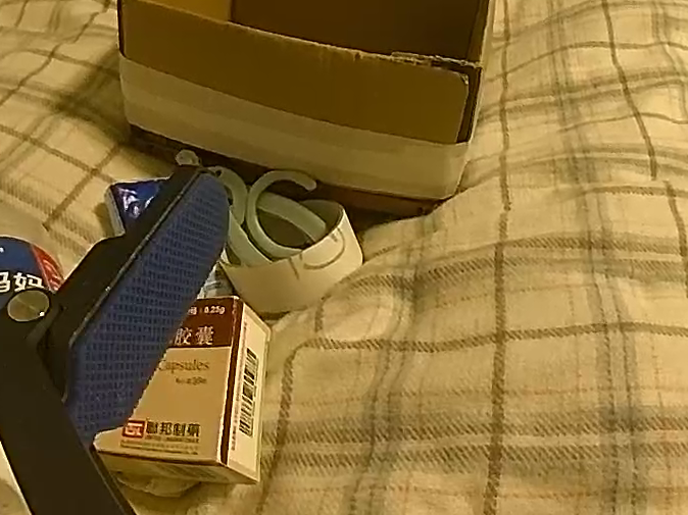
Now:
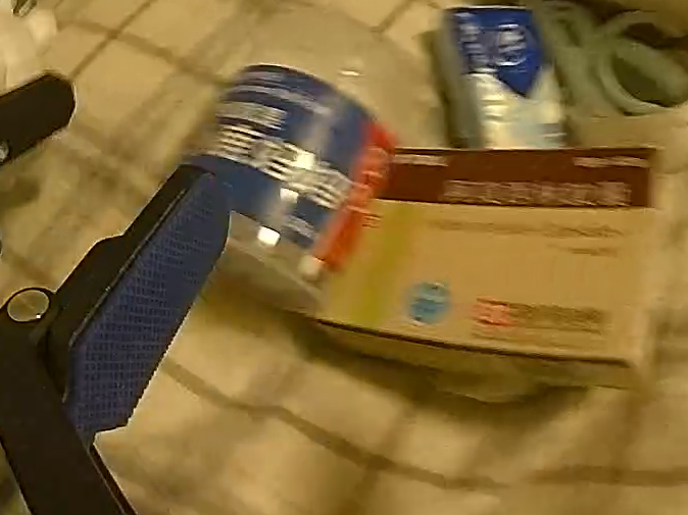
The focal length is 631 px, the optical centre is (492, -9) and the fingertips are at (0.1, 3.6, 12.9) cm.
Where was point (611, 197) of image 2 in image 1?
[202, 338]
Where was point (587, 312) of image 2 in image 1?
[188, 427]
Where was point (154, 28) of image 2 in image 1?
out of view
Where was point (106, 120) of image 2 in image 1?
out of view
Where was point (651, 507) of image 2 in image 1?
out of view
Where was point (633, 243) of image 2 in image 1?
[216, 373]
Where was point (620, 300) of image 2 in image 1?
[208, 417]
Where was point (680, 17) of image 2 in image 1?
[314, 173]
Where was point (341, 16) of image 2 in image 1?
[32, 197]
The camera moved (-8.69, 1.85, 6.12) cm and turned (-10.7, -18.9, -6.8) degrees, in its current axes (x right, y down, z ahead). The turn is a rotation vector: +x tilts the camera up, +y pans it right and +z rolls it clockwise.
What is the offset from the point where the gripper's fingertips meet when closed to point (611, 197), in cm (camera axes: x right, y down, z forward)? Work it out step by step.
Match in image 1: (202, 338)
Lens distortion: too large to triangulate
Depth by eye: about 18.4 cm
Right of the camera: about 3.7 cm
Down from the camera: about 6.3 cm
Offset = (right, down, depth) - fingertips = (3.7, 6.3, 18.4) - (0.1, 3.6, 12.9) = (3.6, 2.7, 5.5) cm
Is that point where the fingertips would close? no
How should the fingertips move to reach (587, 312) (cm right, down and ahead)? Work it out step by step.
Match in image 1: (188, 427)
Lens distortion: too large to triangulate
Depth by eye: about 15.8 cm
Right of the camera: about 2.6 cm
Down from the camera: about 8.9 cm
Offset = (right, down, depth) - fingertips = (2.6, 8.9, 15.8) - (0.1, 3.6, 12.9) = (2.5, 5.3, 2.9) cm
Is that point where the fingertips would close? no
